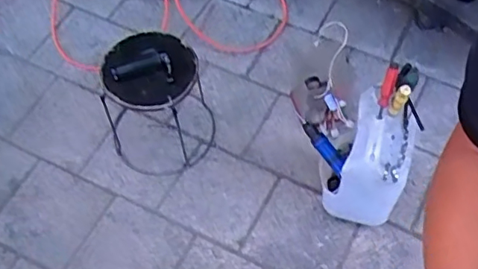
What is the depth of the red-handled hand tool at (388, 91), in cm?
120.0
